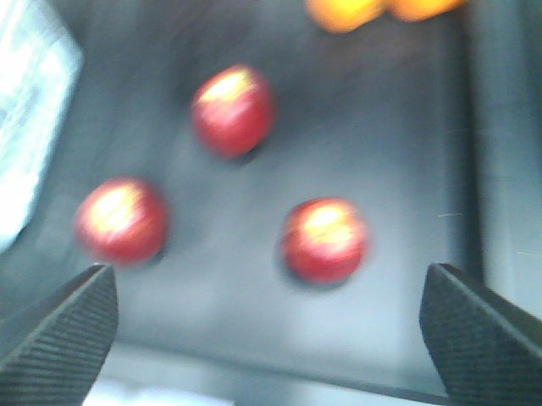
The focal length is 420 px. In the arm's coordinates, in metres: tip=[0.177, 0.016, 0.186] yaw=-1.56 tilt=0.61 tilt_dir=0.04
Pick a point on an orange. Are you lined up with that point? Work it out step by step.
Orange: pixel (337, 16)
Spot straight below the gripper: (271, 292)
Offset right in the picture: about 0.064 m
Offset up in the picture: about 0.286 m
Picture right, in the arm's axes = (cos(yaw), sin(yaw)) = (cos(-1.56), sin(-1.56)) = (0.011, -1.000)
Picture up, in the arm's axes = (-sin(yaw), cos(yaw)) = (1.000, 0.011)
Move = offset right * picture right + offset up * picture up = 0.064 * (0.011, -1.000) + 0.286 * (1.000, 0.011) = (0.287, -0.061) m
Goal = tip + move = (0.177, 0.016) + (0.287, -0.061) = (0.464, -0.045) m
Length of the move = sqrt(0.287^2 + (-0.061)^2) = 0.293 m
Lined up (within 0.02 m)? 0.293 >= 0.02, so no
